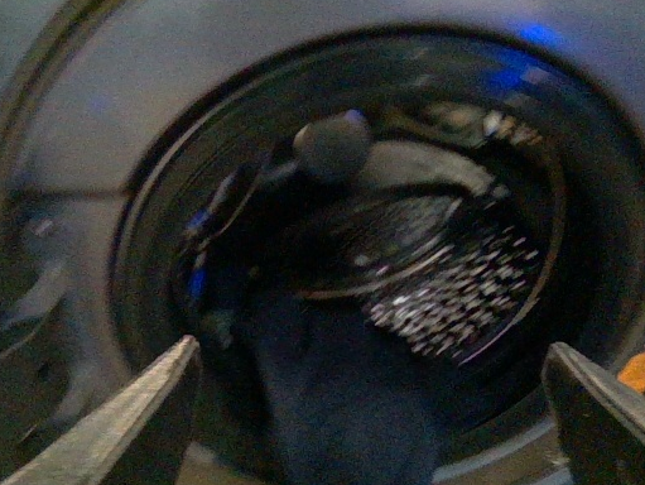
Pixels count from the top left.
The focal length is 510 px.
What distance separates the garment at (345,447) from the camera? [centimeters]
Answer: That's 43.3 cm.
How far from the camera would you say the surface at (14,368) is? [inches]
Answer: The depth is 11.0 in.
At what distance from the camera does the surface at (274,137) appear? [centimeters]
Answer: Maybe 27.7 cm.
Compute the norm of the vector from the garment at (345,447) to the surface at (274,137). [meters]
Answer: About 0.287 m.
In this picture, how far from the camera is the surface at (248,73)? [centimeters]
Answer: About 25.5 cm.
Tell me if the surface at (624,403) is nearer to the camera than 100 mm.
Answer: yes
